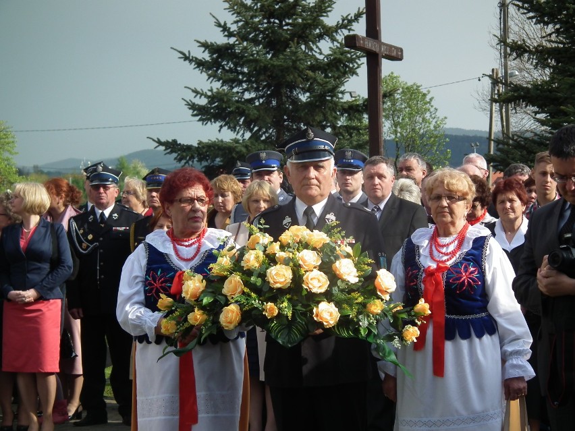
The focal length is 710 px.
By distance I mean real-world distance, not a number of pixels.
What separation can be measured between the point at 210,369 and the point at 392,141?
4691 centimetres

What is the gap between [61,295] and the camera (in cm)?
705

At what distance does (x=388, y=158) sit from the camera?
7090 millimetres

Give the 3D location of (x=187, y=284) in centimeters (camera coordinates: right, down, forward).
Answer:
(-52, 36, 367)

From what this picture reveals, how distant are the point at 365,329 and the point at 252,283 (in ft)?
1.99

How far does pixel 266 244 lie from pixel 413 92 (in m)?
43.4

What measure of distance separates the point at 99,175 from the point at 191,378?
411 cm

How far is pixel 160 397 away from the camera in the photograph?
4.23m

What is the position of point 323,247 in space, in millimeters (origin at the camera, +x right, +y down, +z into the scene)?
(185, 166, 3619)

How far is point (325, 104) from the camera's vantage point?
21.1 m

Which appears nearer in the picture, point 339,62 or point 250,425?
point 250,425

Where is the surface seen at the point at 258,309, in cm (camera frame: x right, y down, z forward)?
(-14, 46, 349)

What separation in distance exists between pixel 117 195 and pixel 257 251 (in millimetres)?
5324

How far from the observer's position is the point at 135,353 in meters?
4.41

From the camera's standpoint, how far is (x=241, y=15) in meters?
20.7

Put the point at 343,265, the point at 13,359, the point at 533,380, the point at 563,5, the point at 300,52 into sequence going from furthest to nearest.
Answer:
1. the point at 300,52
2. the point at 563,5
3. the point at 13,359
4. the point at 533,380
5. the point at 343,265

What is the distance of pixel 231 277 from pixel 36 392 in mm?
4386

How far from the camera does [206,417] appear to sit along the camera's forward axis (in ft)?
13.9

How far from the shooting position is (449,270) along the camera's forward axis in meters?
4.10

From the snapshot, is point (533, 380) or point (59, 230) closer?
point (533, 380)

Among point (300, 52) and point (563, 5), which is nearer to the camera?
point (563, 5)

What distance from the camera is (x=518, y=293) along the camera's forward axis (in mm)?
3867

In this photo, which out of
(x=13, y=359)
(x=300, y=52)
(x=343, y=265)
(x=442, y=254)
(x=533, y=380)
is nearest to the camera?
(x=343, y=265)
